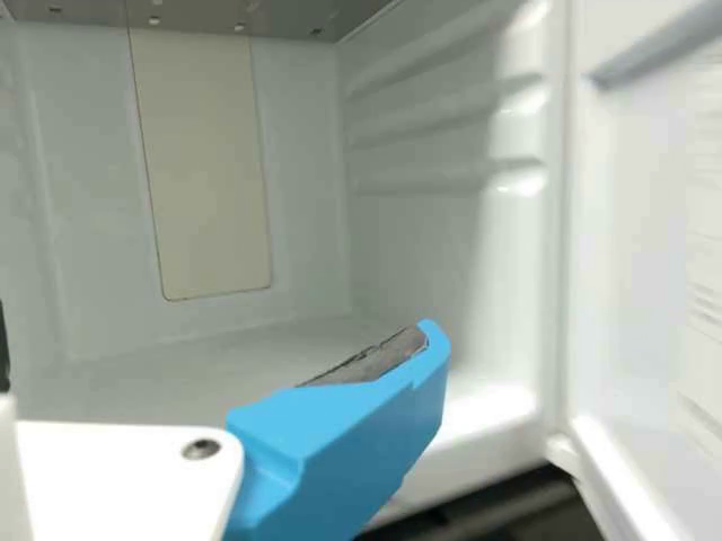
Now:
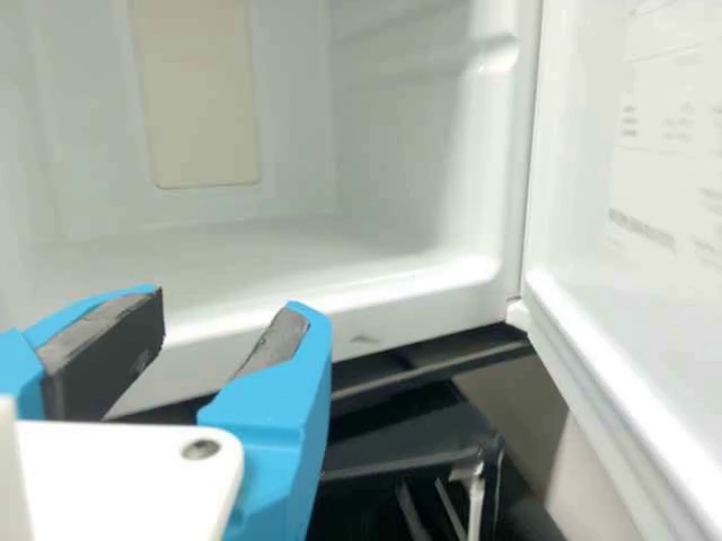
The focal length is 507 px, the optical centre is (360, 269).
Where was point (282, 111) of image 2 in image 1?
[294, 213]
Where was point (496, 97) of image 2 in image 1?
[524, 220]
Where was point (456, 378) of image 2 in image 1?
[498, 535]
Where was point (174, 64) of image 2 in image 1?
[184, 176]
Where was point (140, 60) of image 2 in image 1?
[150, 174]
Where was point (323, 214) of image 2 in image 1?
[338, 315]
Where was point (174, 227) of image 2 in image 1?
[182, 338]
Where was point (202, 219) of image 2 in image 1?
[212, 327]
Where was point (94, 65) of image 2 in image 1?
[102, 182]
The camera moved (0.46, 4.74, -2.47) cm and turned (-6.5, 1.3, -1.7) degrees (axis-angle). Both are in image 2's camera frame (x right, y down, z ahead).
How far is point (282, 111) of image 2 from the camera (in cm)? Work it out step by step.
Match in image 1: (294, 213)
Lens distortion: small
Without the rotation = (294, 213) rotated by (6.5, -1.3, 1.7) degrees = (283, 151)
Shift in y = 151 - 111 = 40 px
Pixels from centre = 151 - 269 = -118 px
Depth = (focal length * move down - pixels from centre * move ahead) / shift = (507 * 4.74 - (-118) * (-2.47)) / 40 = (2403.18 - 291.46) / 40 = 2111.72 / 40 = 52.8 cm
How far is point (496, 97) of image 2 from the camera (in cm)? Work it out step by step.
Match in image 1: (524, 220)
Lens distortion: small
Without the rotation = (524, 220) rotated by (6.5, -1.3, 1.7) degrees = (516, 166)
Shift in y = 166 - 97 = 69 px
Pixels from centre = 166 - 269 = -103 px
Depth = (focal length * move down - pixels from centre * move ahead) / shift = (507 * 4.74 - (-103) * (-2.47)) / 69 = (2403.18 - 254.41) / 69 = 2148.77 / 69 = 31.1 cm
